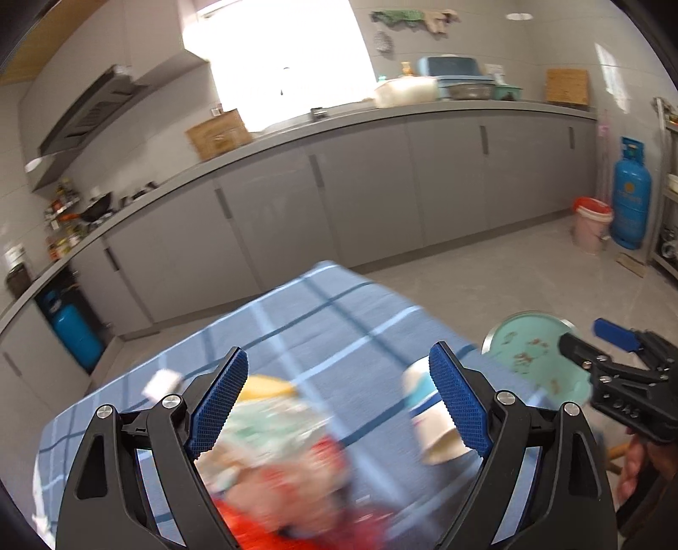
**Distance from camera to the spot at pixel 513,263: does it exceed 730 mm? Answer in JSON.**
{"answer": true}

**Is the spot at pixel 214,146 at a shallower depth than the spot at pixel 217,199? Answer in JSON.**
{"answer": false}

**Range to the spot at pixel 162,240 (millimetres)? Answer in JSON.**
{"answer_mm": 1092}

